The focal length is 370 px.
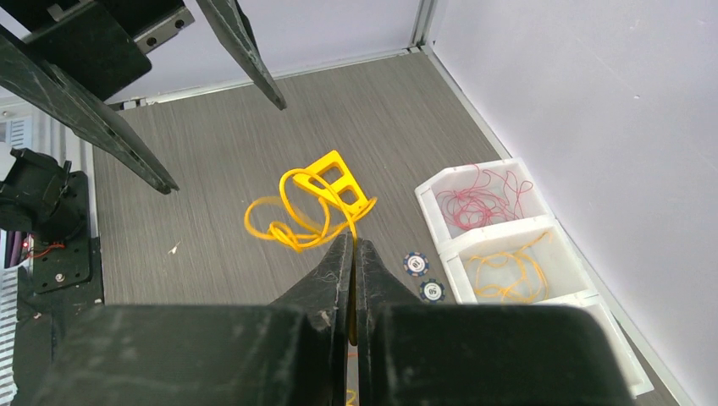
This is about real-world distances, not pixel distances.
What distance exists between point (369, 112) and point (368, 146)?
0.290 feet

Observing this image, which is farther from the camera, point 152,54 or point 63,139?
point 152,54

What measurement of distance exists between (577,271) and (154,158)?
0.545 meters

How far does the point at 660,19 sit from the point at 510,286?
1.304 ft

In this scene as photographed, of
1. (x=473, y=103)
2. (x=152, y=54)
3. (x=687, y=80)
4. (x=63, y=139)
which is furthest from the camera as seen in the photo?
(x=473, y=103)

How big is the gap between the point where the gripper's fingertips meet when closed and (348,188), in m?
0.486

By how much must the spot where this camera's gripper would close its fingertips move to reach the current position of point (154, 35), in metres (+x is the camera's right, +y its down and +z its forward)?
(-0.121, -0.118, 0.068)

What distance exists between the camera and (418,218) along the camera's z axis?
0.626 meters

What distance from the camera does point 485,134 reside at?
29.31 inches

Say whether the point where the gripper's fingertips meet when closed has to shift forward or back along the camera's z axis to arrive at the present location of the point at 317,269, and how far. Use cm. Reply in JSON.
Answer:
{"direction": "back", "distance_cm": 4.2}

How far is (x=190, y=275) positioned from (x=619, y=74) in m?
0.670

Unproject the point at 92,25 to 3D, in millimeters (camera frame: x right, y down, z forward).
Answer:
(-138, -92, 187)

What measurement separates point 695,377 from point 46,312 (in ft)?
2.975

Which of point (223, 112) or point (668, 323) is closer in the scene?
point (668, 323)

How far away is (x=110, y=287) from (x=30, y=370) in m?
0.123

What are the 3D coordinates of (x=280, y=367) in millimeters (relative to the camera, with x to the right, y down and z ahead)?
(-8, 15, 34)

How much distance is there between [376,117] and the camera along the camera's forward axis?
738 millimetres

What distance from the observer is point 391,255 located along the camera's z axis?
584 millimetres

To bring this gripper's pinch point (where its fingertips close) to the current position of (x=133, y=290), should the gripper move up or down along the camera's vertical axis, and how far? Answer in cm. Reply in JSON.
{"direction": "down", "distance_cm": 10.7}

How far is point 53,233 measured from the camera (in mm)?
512

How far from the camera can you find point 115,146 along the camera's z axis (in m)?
0.177

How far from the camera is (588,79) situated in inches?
21.21

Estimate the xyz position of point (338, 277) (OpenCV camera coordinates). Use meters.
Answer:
(-0.006, 0.020, 0.100)

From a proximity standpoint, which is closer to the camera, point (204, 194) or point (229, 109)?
point (204, 194)

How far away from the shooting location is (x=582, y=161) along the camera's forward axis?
588 millimetres

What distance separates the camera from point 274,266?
22.02 inches

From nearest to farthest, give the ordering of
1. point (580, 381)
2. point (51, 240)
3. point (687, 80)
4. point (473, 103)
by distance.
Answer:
1. point (580, 381)
2. point (687, 80)
3. point (51, 240)
4. point (473, 103)
